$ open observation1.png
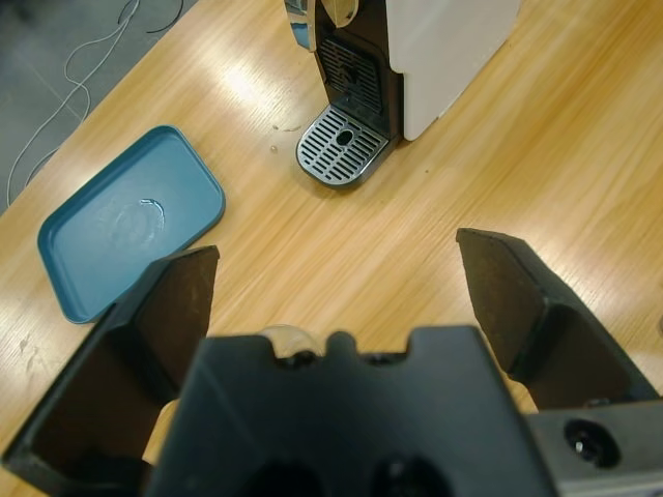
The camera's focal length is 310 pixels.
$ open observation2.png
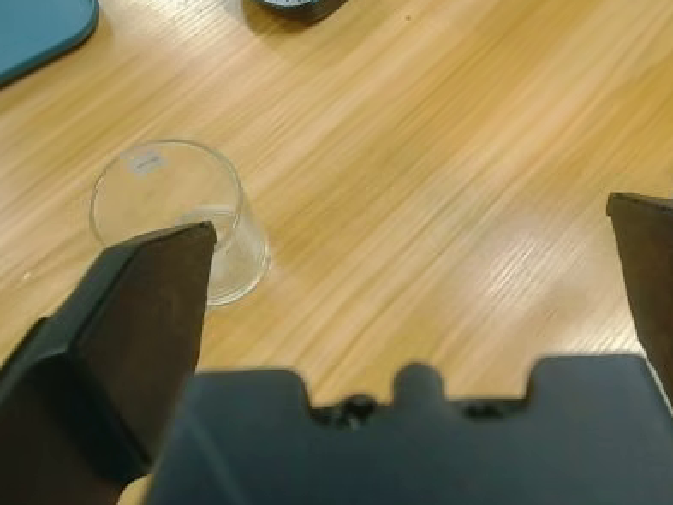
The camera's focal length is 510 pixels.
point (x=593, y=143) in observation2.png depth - 0.350 metres
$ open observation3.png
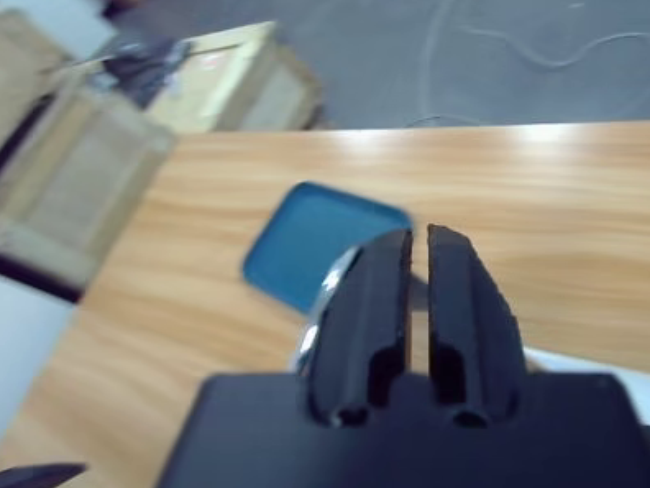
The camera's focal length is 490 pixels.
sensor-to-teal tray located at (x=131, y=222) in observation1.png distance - 0.382 metres
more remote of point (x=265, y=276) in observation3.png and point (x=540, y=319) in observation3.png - Point (x=265, y=276) in observation3.png
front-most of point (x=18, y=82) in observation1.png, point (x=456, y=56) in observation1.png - Point (x=456, y=56) in observation1.png
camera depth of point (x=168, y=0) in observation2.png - 0.412 metres
